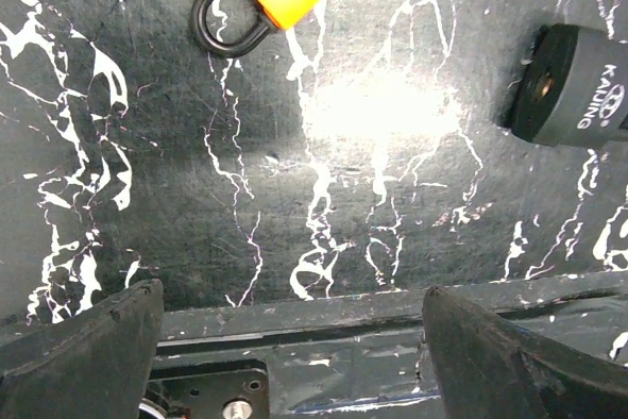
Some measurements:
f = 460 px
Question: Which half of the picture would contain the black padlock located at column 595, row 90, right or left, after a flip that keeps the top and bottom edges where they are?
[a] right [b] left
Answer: b

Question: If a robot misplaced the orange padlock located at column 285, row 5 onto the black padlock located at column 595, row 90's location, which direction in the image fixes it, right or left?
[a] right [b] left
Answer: b

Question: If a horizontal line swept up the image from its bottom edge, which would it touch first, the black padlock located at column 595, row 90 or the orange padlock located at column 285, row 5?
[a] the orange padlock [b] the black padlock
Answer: b

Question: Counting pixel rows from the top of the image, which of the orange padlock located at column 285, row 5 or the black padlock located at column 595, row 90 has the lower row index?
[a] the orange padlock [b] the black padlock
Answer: a

